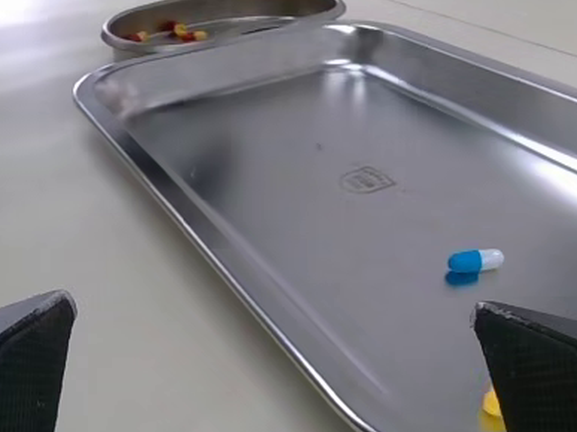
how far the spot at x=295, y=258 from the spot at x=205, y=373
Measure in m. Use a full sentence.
The distance of the spot at x=295, y=258 from the spot at x=205, y=373 is about 0.063 m.
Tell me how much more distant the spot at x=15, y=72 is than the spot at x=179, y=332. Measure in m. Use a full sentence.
From the camera, the spot at x=15, y=72 is more distant than the spot at x=179, y=332 by 0.215 m.
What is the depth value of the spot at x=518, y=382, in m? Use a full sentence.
Relative to the camera, the spot at x=518, y=382 sits at a depth of 0.091 m.
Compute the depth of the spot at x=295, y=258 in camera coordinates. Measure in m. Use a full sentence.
The range from the camera to the spot at x=295, y=258 is 0.224 m.
